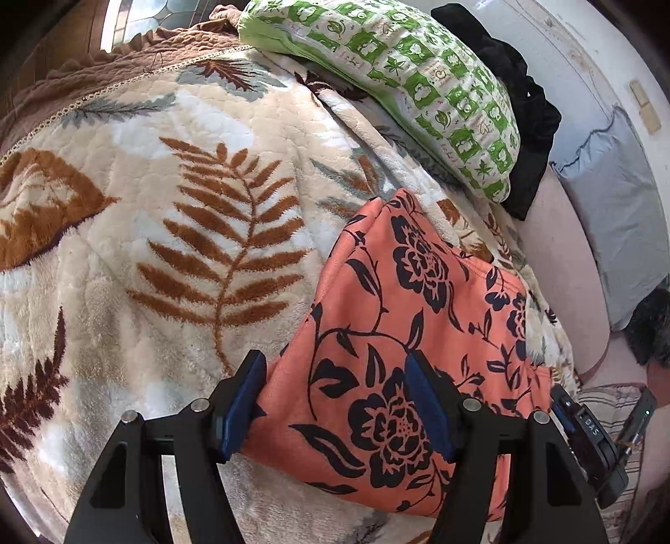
Is the surface at column 144, row 355 more in the foreground than the surface at column 469, row 102?
yes
I want to know how far the surface at column 144, row 355 is from the surface at column 249, row 423. Measure in cm. Roughly is fine. Leave out the unit.
7
If I'm looking through this camera, how far away is the surface at column 504, row 137 (cm)? Roughly is fine. Leave out the unit.
26
I want the one farther from the camera, the surface at column 198, row 381 or the surface at column 485, row 304.
surface at column 485, row 304
quick q: the surface at column 398, row 116 under 21 centimeters from the cam?
no
